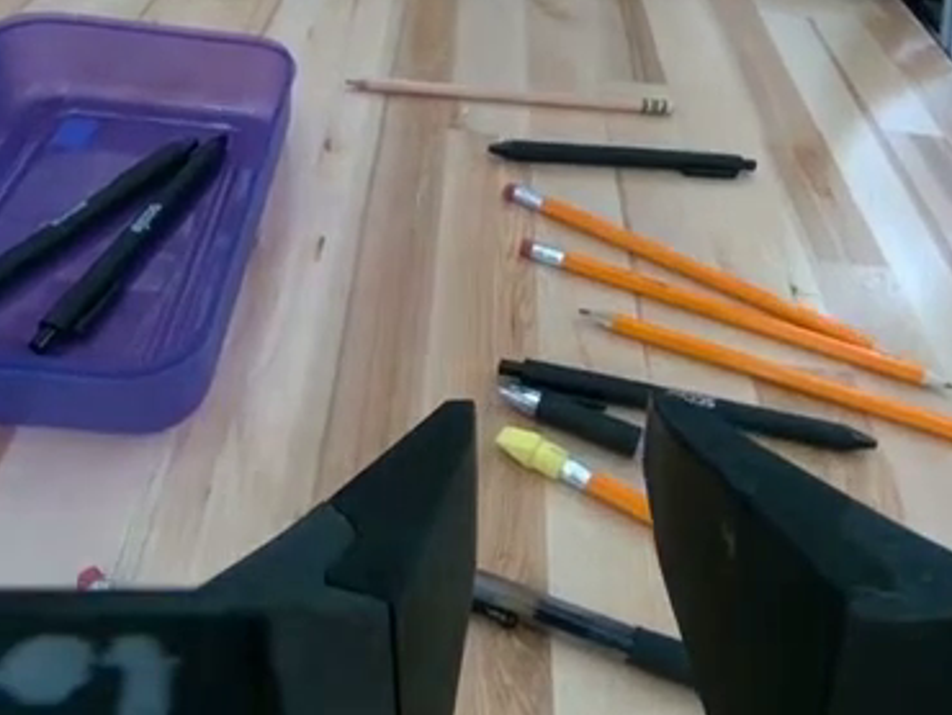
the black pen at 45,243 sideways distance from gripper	18.3 centimetres left
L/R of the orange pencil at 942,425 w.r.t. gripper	right
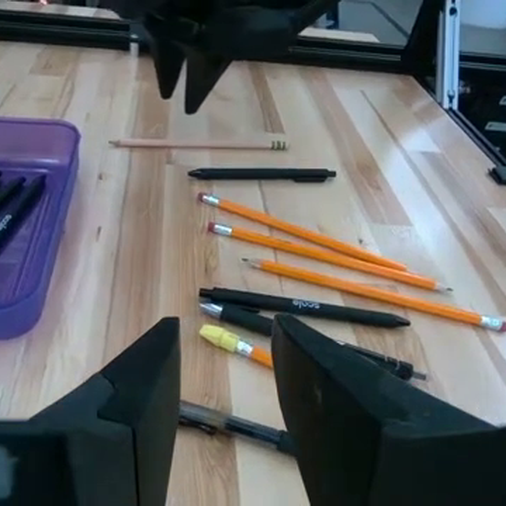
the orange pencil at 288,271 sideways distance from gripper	6.2 centimetres right
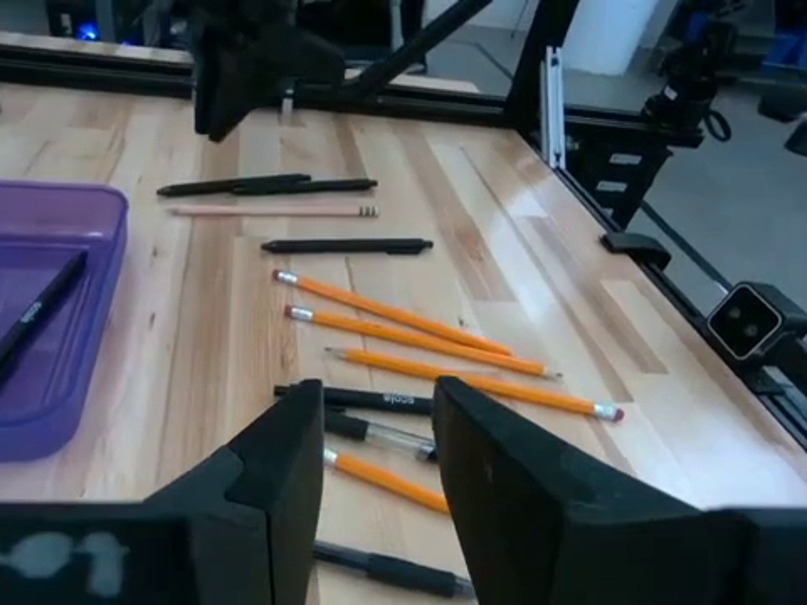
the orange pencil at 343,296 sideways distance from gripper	0.5 centimetres left
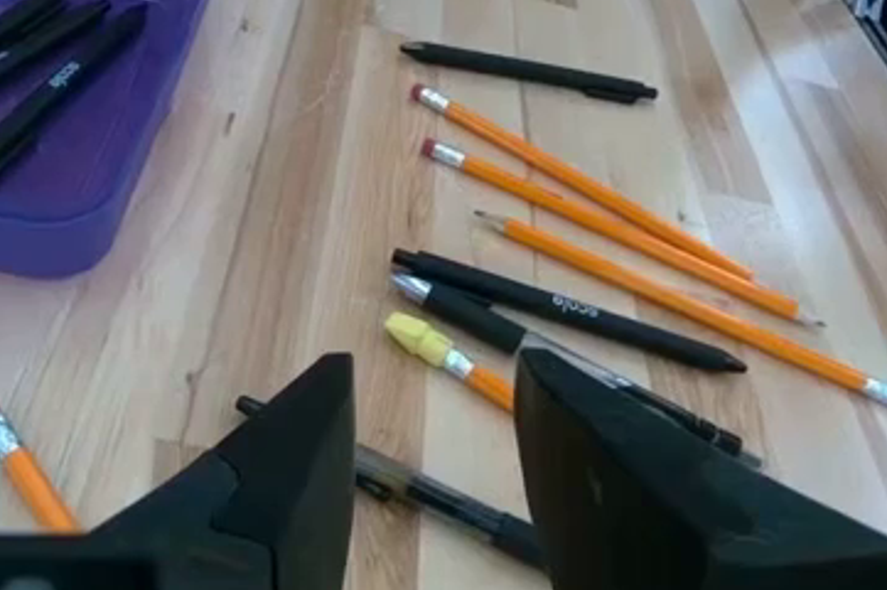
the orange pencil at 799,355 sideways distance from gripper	16.3 centimetres right
